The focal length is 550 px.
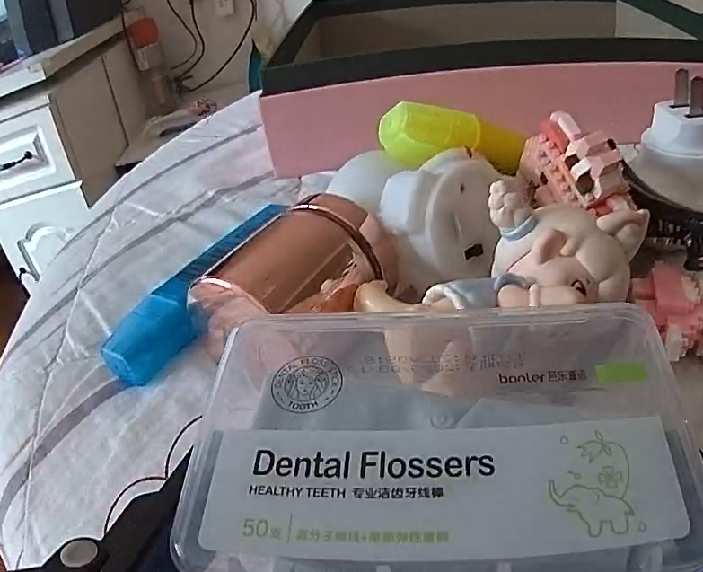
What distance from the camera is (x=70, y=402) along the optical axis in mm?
175

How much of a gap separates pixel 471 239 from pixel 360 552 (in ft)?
0.383

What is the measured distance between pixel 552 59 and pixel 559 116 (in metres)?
0.100

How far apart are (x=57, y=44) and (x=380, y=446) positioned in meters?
1.321

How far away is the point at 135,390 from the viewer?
175mm

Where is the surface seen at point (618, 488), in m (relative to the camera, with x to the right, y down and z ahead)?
(0.041, 0.033, 0.076)

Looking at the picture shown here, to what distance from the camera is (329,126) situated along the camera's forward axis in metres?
0.273

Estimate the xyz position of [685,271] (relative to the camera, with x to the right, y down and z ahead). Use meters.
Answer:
(0.103, -0.005, 0.149)

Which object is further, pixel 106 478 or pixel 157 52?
pixel 157 52

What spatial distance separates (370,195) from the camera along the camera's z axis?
7.31 inches

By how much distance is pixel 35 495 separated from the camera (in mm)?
147

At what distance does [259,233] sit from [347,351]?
0.073 m

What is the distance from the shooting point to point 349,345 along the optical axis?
10.6 centimetres

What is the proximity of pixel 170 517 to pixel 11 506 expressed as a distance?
0.346 feet

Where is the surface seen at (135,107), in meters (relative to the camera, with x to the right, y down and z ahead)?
(-0.560, -0.443, 1.277)

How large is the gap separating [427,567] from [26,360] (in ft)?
0.631

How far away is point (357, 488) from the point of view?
8.5 centimetres

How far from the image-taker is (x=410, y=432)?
0.091 meters

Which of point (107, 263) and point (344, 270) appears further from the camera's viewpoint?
point (107, 263)

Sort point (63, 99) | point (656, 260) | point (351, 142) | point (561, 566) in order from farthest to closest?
point (63, 99), point (351, 142), point (656, 260), point (561, 566)

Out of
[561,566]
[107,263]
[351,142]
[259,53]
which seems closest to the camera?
[561,566]

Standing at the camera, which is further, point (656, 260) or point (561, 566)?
point (656, 260)

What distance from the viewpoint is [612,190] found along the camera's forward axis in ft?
0.523
